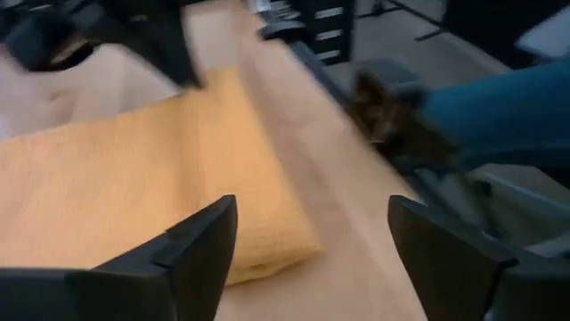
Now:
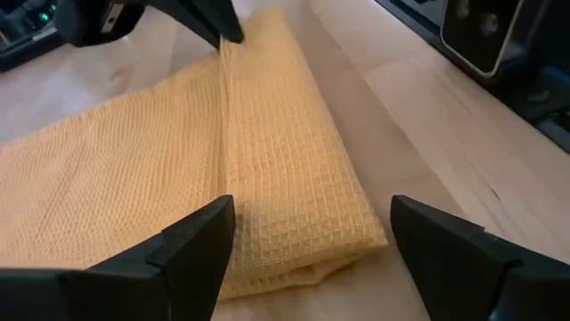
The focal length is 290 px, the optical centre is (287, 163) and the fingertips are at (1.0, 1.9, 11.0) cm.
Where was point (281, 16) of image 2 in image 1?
[236, 75]
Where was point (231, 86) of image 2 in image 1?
[198, 125]
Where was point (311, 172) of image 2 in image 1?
[273, 197]
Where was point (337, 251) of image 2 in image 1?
[294, 252]
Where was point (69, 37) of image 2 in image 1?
[26, 61]
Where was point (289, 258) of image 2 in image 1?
[253, 256]
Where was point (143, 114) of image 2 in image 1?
[104, 141]
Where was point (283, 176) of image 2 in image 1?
[251, 198]
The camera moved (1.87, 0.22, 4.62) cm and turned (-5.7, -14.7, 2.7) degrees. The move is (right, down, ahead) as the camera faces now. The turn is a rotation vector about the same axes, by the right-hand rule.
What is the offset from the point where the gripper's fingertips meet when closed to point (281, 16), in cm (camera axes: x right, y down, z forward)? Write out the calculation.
Match in image 1: (236, 75)
Lens distortion: small
With the camera's turn undone = (236, 75) rotated by (5.7, 14.7, -2.7) degrees = (306, 45)
Shift in y = 45 - 16 = 29 px
Pixels from centre = 45 - 163 = -118 px
Depth = (focal length * move down - pixels from centre * move ahead) / shift = (290 * 0.22 - (-118) * 4.62) / 29 = (63.8 - (-545.16)) / 29 = 608.96 / 29 = 21.0 cm
Right of the camera = (x - centre x) * depth / focal length = (281 - 287) * 21.0 / 290 = -0.4 cm
Down from the camera = (y - centre y) * depth / focal length = (16 - 163) * 21.0 / 290 = -10.6 cm
From the fingertips = (right, down, depth) - fingertips = (-0.4, -10.6, 21.0) - (1.0, 1.9, 11.0) = (-1.4, -12.5, 10.0) cm
Would closing now pinch that exact spot? no
